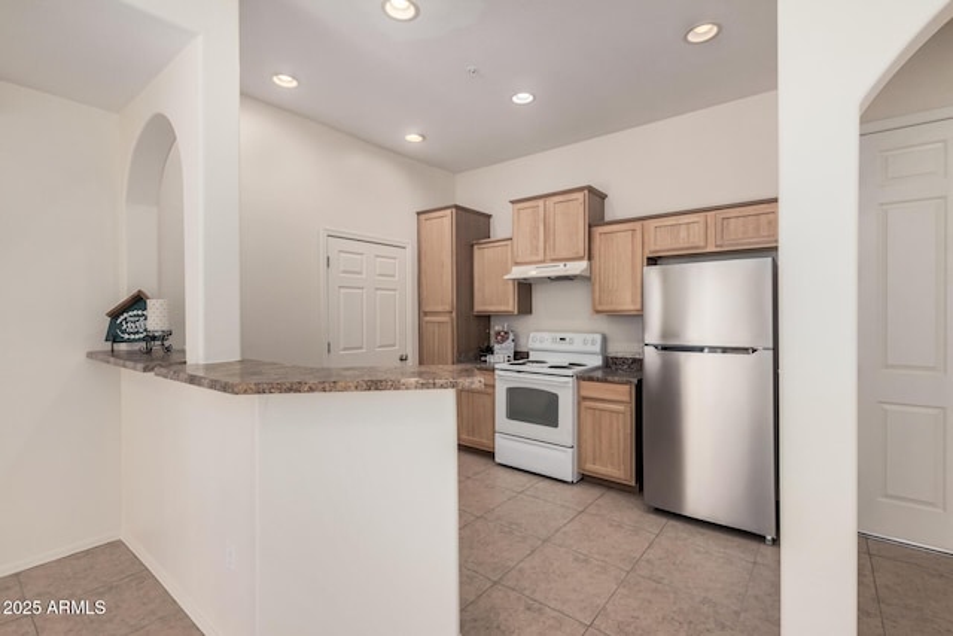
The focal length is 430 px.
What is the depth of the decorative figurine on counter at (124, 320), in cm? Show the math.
Opposite edges: (138, 289), (137, 343)
Actual size ≈ 30.7 cm
Apparent size = √((138 - 137)² + (343 - 289)²) = 54 px
Distance from the camera = focal length × actual size / apparent size = 430 × 30.7 / 54 = 244.5 cm
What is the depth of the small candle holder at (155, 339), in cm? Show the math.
Opposite edges: (142, 347), (172, 347)
Actual size ≈ 16.8 cm
Apparent size = 172 - 142 = 30 px
Distance from the camera = focal length × actual size / apparent size = 430 × 16.8 / 30 = 240.8 cm
